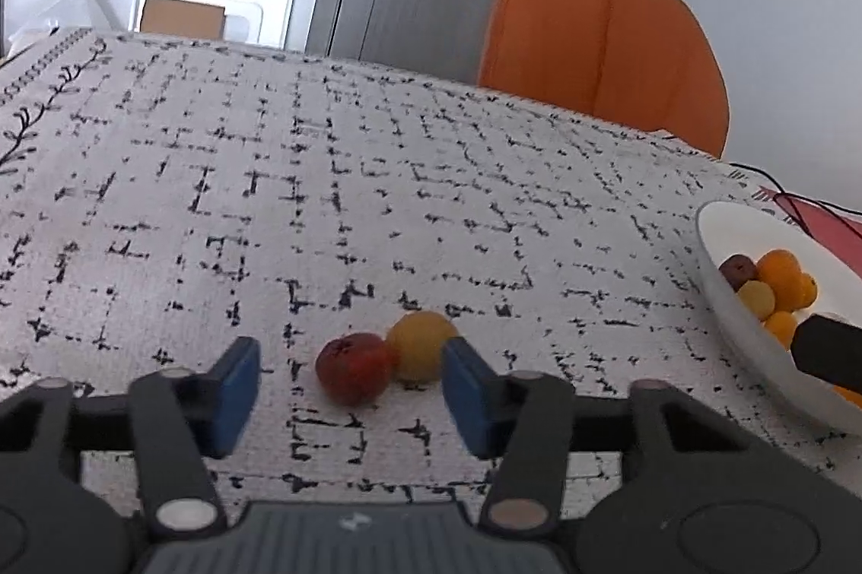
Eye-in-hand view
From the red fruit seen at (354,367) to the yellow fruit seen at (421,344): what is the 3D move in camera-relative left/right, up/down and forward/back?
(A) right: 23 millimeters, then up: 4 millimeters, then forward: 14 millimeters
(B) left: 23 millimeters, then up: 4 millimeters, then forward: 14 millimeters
(A)
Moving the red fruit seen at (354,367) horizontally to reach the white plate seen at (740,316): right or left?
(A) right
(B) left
(A)
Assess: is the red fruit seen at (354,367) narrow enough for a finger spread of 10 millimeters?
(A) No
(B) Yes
(A)
